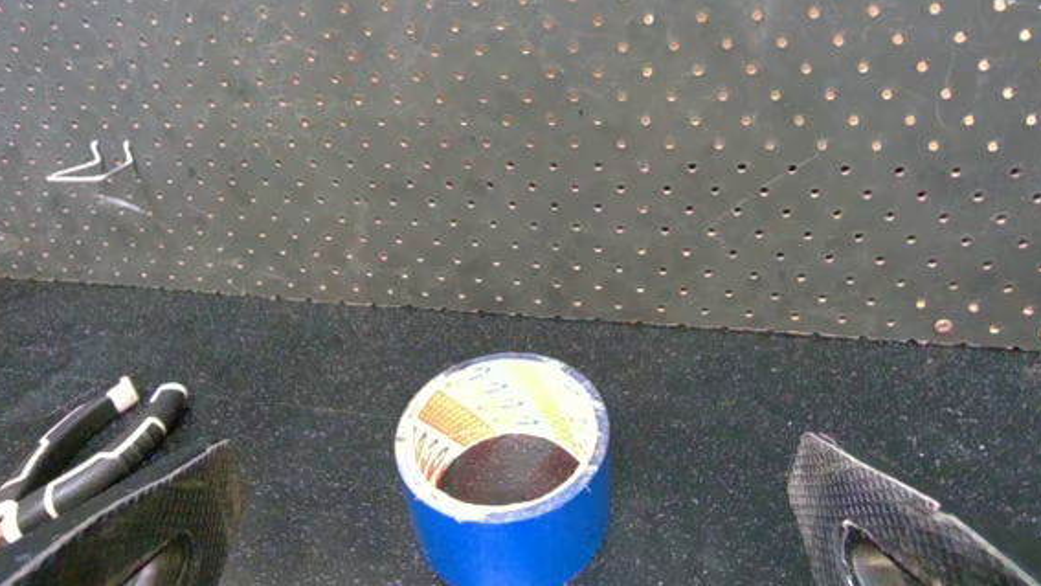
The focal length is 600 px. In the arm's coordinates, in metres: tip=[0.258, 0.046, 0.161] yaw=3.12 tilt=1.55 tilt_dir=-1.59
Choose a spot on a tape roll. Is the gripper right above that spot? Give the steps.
Tape roll: pixel (505, 395)
Where the gripper would land: below the image
Gap right in the image ~ -0.016 m
Gap up in the image ~ 0.146 m
Image right, in the arm's axes = (cos(yaw), sin(yaw)) = (cos(3.12), sin(3.12)) = (-1.000, 0.022)
Image up, in the arm's axes = (-sin(yaw), cos(yaw)) = (-0.022, -1.000)
Move = gap right * image right + gap up * image up = -0.016 * (-1.000, 0.022) + 0.146 * (-0.022, -1.000) = (0.013, -0.146) m
New position = tip + move = (0.258, 0.046) + (0.013, -0.146) = (0.271, -0.100) m
Length of the move = sqrt(0.013**2 + (-0.146)**2) = 0.147 m
Lined up (within 0.02 m)? 0.147 >= 0.02, so no
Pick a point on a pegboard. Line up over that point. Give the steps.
Pegboard: pixel (753, 129)
Where the gripper would land: below the image
Gap right in the image ~ 0.118 m
Gap up in the image ~ 0.236 m
Image right, in the arm's axes = (cos(yaw), sin(yaw)) = (cos(3.12), sin(3.12)) = (-1.000, 0.022)
Image up, in the arm's axes = (-sin(yaw), cos(yaw)) = (-0.022, -1.000)
Move = gap right * image right + gap up * image up = 0.118 * (-1.000, 0.022) + 0.236 * (-0.022, -1.000) = (-0.123, -0.233) m
New position = tip + move = (0.258, 0.046) + (-0.123, -0.233) = (0.135, -0.187) m
Length of the move = sqrt((-0.123)**2 + (-0.233)**2) = 0.263 m
Lined up already (within 0.02 m)? 0.263 >= 0.02, so no
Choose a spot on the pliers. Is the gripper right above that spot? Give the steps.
Pliers: pixel (39, 493)
Where the gripper would land: below the image
Gap right in the image ~ -0.249 m
Gap up in the image ~ 0.125 m
Image right, in the arm's axes = (cos(yaw), sin(yaw)) = (cos(3.12), sin(3.12)) = (-1.000, 0.022)
Image up, in the arm's axes = (-sin(yaw), cos(yaw)) = (-0.022, -1.000)
Move = gap right * image right + gap up * image up = -0.249 * (-1.000, 0.022) + 0.125 * (-0.022, -1.000) = (0.246, -0.130) m
New position = tip + move = (0.258, 0.046) + (0.246, -0.130) = (0.504, -0.084) m
Length of the move = sqrt(0.246**2 + (-0.130)**2) = 0.278 m
Lined up (within 0.02 m)? 0.278 >= 0.02, so no
